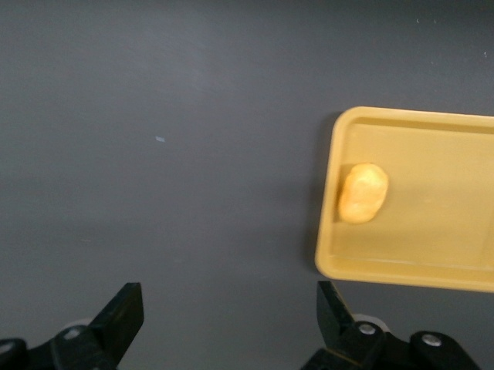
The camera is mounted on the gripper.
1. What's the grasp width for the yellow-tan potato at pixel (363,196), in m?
Looks like 0.058m.
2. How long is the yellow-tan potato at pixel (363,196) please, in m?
It's about 0.087m long.
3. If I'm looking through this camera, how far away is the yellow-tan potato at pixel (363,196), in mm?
I'd say 412mm.
